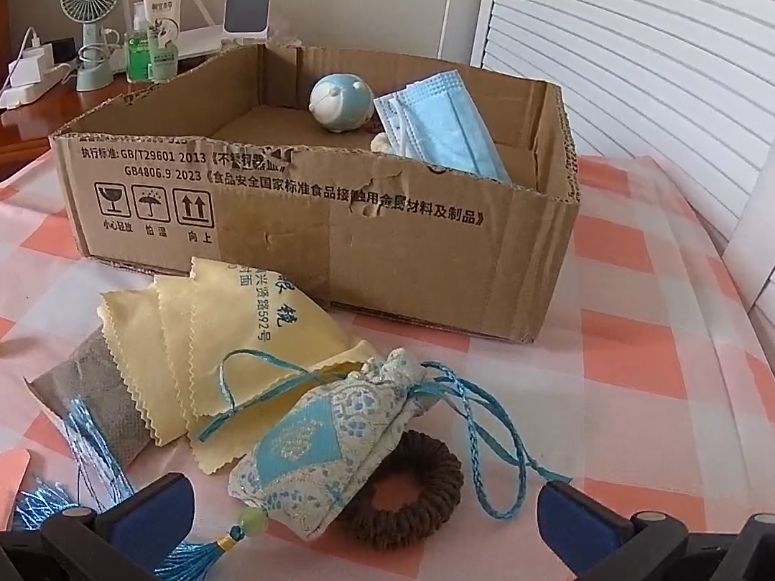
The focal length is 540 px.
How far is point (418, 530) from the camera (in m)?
0.16
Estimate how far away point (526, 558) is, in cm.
16.8
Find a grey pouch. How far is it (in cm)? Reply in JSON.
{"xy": [88, 375], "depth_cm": 18.9}
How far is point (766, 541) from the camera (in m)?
0.08
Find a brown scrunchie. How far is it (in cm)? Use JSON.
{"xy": [419, 459], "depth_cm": 18.3}
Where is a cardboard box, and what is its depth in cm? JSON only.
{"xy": [215, 164], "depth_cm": 20.9}
